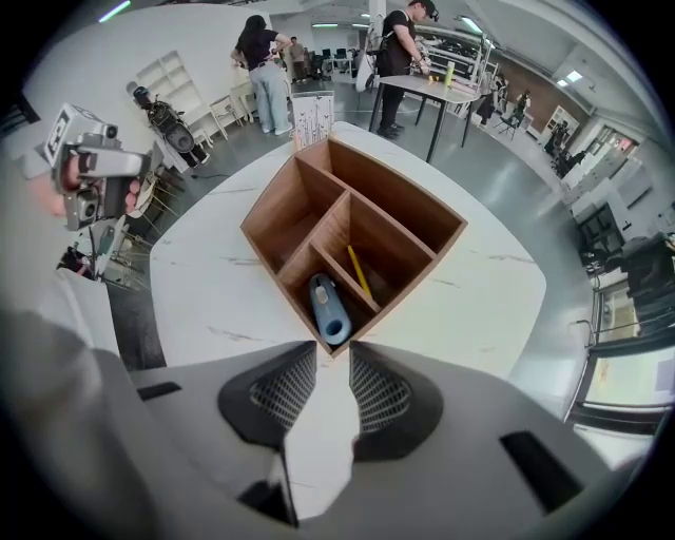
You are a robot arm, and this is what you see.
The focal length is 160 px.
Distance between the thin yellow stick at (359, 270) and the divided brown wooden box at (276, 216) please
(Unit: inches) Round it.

It's about 5 inches.

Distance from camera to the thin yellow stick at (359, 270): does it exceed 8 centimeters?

Yep

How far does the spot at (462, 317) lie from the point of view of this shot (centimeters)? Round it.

It's about 19 centimeters away.

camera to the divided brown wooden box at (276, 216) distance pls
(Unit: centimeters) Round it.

22 centimeters, roughly.

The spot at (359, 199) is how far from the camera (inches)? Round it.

The spot at (359, 199) sits about 5 inches away.

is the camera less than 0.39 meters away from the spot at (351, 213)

Yep

